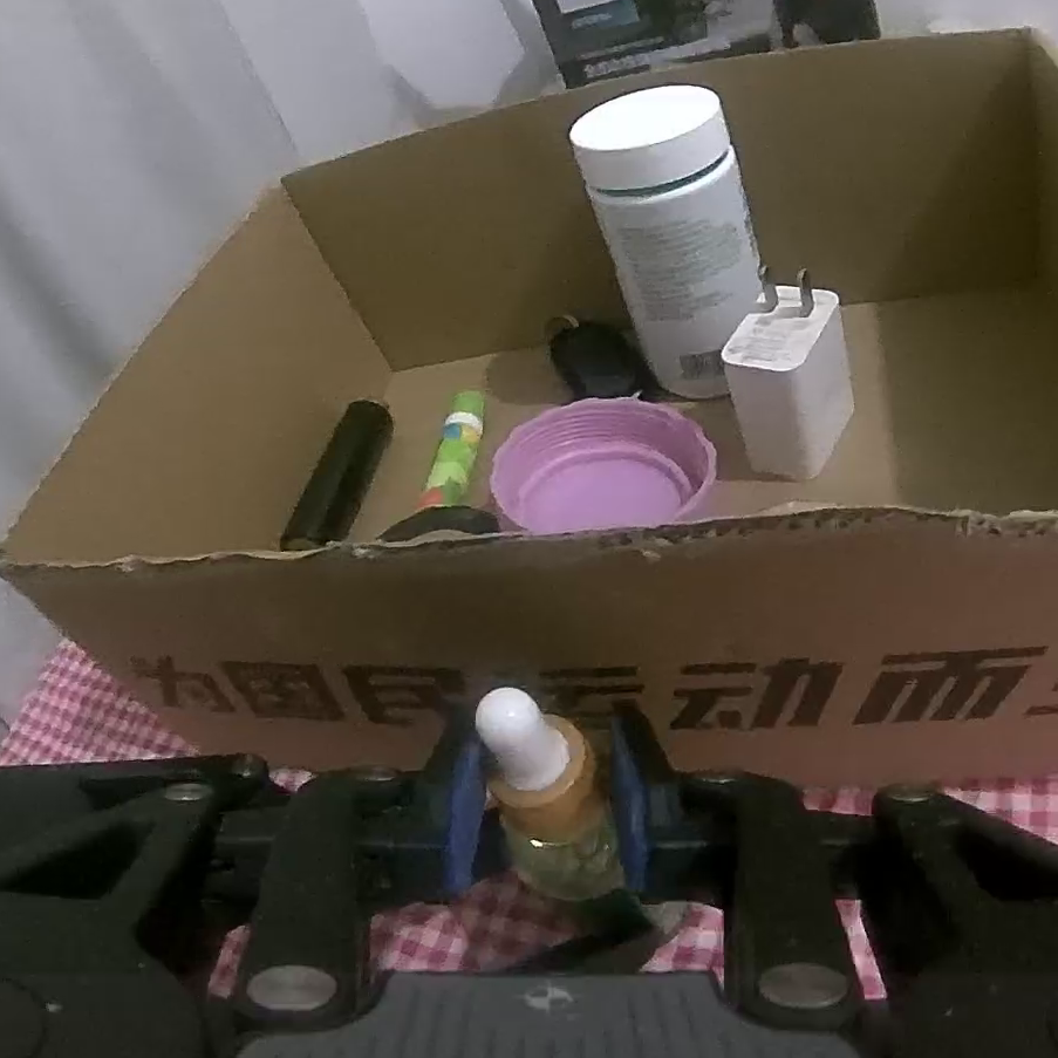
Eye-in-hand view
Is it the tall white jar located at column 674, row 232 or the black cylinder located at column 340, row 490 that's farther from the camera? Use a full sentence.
Comparing how far the tall white jar located at column 674, row 232 and the black cylinder located at column 340, row 490 are from the camera, the farther is the black cylinder.
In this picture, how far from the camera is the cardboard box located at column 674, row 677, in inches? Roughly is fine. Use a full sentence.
Looking through the camera, the cardboard box located at column 674, row 677 is about 6 inches away.
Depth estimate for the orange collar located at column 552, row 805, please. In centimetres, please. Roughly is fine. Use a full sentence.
From the lens, the orange collar located at column 552, row 805 is about 12 centimetres away.
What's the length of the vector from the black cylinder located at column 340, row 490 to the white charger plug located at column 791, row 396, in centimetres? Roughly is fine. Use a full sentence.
The direct distance between the black cylinder located at column 340, row 490 and the white charger plug located at column 791, row 396 works out to 17 centimetres.
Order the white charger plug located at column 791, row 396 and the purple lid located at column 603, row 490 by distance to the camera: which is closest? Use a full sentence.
Between the white charger plug located at column 791, row 396 and the purple lid located at column 603, row 490, the lens is nearest to the white charger plug.
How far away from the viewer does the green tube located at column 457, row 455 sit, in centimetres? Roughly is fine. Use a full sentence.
The distance from the camera to the green tube located at column 457, row 455 is 31 centimetres.
